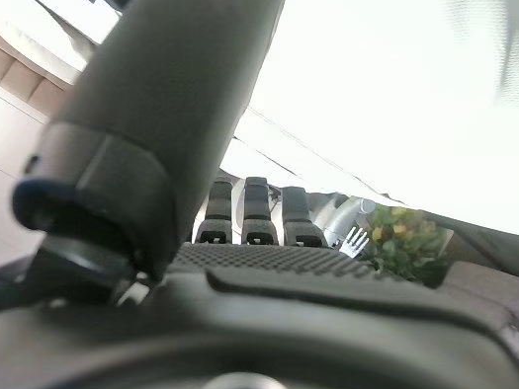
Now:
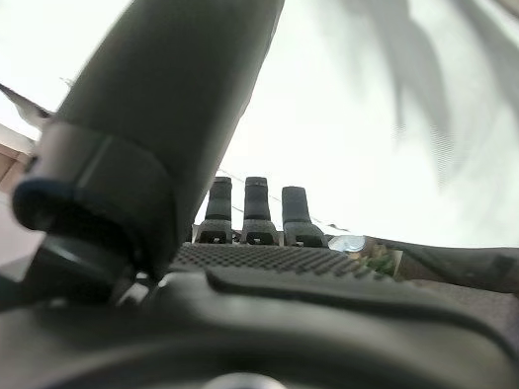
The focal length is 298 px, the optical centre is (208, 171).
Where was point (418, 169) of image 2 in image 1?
[510, 143]
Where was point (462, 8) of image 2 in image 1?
out of view
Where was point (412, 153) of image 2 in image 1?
[508, 123]
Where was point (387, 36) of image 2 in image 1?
out of view
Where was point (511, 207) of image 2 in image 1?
out of view
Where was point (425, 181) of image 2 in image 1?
[514, 158]
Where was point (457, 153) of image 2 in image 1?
out of view
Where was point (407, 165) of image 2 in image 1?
[497, 137]
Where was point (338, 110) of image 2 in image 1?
[424, 60]
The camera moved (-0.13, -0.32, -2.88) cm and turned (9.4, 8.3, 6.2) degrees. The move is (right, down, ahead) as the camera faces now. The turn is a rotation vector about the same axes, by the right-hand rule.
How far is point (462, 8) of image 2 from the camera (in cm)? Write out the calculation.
Match in image 1: out of view, so can't triangulate
Depth ~ 38.5 cm
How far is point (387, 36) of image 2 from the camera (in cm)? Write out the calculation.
Match in image 1: out of view, so can't triangulate
Depth ~ 35.7 cm
